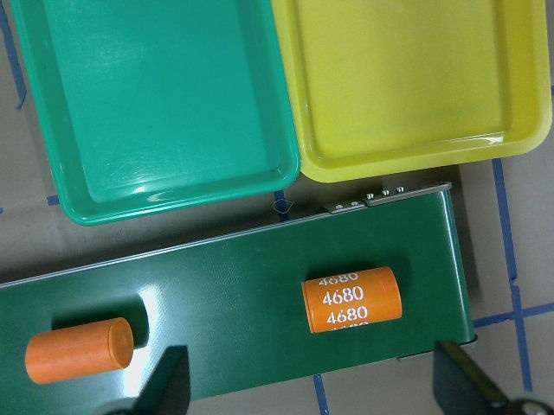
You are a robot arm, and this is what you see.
Question: Let me know the depth of the spot at (538, 27). Measure in millimeters. Answer in a sentence.
Answer: I'd say 387 mm.

Question: Does the gap between the lens and the spot at (421, 398) exceed 1000 mm? True or false?
Answer: false

Question: For this image, determine the depth of the spot at (160, 121). Measure in millimeters. Tell me briefly.
Answer: About 424 mm from the camera.

Question: How far is the spot at (126, 68) from where the picture was taken (millimeters)? Answer in a sentence.
Answer: It's 417 mm away.

Question: Give me the range from the camera to the spot at (73, 205). Measure in millimeters. Answer in a sentence.
Answer: The spot at (73, 205) sits about 417 mm away.

Question: Kindly provide the distance between the spot at (421, 398) and the spot at (149, 62). Measure in millimeters. Tell me briefly.
Answer: Around 481 mm.

Question: How far into the scene is the spot at (149, 62), counting from the camera (millimeters)? Answer in a sentence.
Answer: It's 416 mm away.

